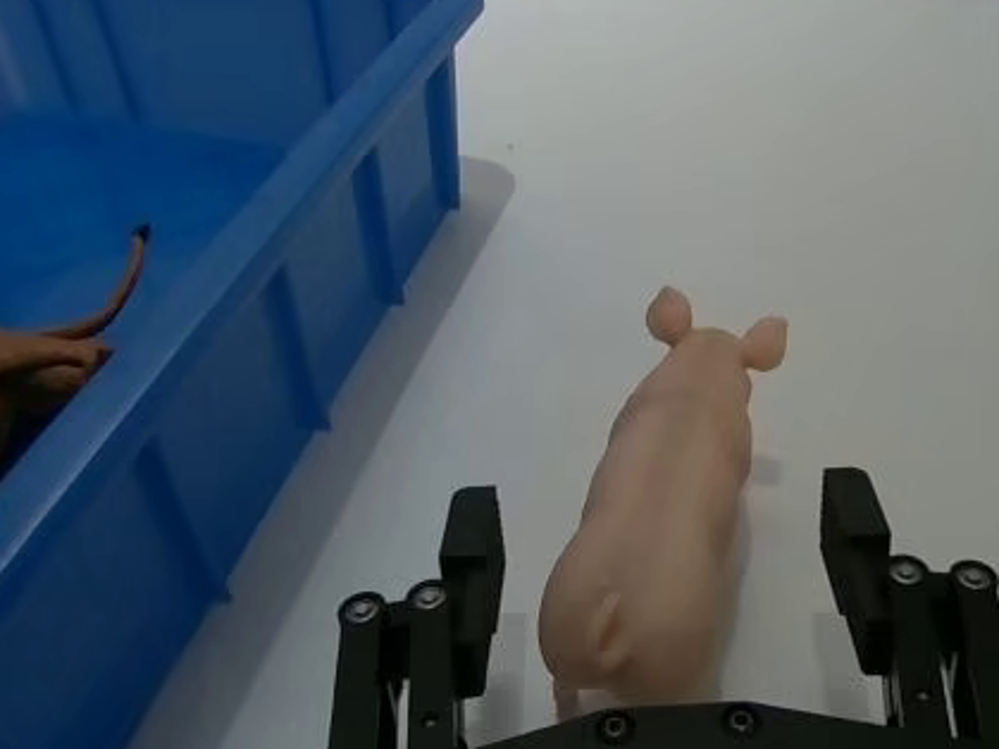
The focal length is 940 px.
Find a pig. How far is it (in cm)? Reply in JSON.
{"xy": [685, 413], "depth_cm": 17.9}
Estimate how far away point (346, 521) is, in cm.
21.1
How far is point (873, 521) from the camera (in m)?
0.159
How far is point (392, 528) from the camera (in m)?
0.210
